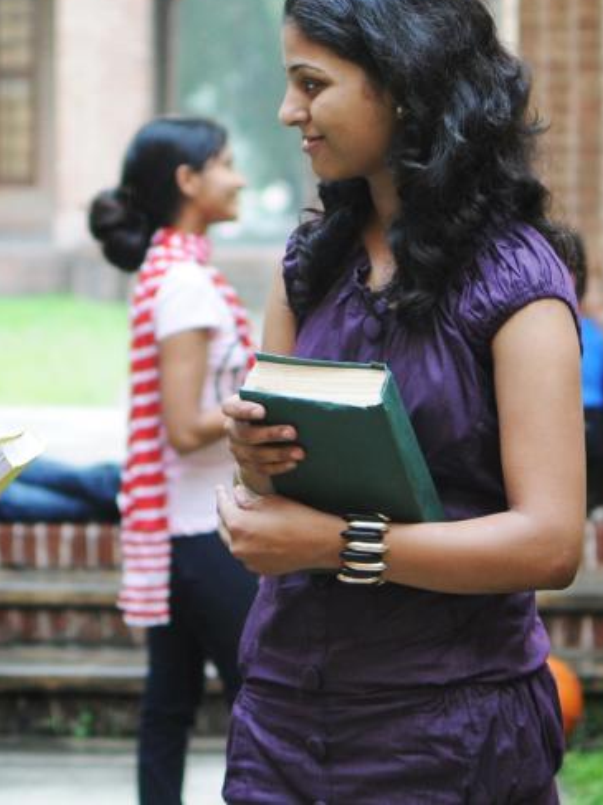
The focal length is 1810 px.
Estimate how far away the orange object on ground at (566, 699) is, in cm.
536.7
